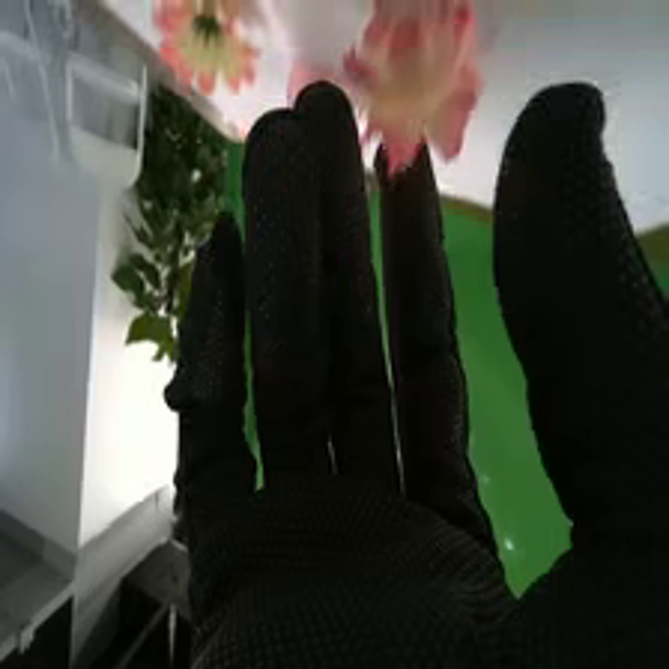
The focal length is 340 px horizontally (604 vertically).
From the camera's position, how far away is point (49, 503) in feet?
8.310

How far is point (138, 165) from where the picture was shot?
2.334m

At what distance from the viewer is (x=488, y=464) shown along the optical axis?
3.603 ft

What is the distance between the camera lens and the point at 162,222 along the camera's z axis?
8.328 ft

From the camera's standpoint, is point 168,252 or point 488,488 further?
point 168,252

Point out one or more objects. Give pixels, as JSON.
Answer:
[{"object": "coral-and-cream flower", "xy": [207, 52]}, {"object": "fuller pink flower", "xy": [410, 76]}]

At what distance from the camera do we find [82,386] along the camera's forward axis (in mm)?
2453

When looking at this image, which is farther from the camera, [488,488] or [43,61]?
[43,61]

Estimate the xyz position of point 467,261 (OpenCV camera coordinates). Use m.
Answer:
(0.414, -0.127, 1.077)

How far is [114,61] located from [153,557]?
252.4cm

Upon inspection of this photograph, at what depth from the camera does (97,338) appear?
2475 mm

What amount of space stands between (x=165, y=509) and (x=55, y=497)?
1.065 m

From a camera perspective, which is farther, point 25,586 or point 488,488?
point 25,586

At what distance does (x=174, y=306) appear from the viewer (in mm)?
2645

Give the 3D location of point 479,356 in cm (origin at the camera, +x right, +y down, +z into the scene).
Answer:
(45.6, 4.5, 108.5)

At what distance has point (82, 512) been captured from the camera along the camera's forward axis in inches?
99.74

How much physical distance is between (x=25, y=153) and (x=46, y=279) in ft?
1.690

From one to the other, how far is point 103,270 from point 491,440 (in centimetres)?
264.0
